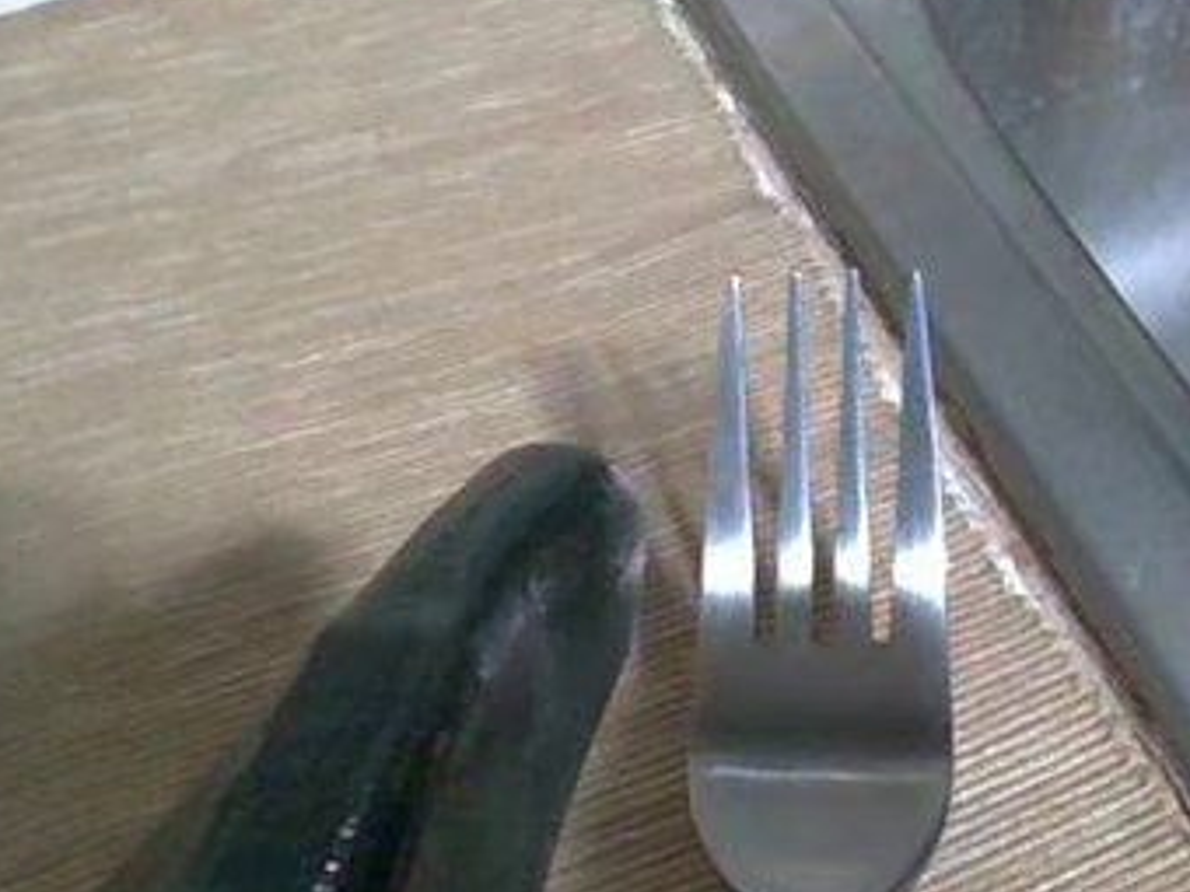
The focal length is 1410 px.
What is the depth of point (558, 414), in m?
0.187
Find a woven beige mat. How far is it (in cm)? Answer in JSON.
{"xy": [99, 239], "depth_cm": 21.0}
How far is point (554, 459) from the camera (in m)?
0.103
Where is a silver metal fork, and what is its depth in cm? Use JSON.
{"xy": [813, 662], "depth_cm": 14.7}
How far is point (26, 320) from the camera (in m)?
0.201
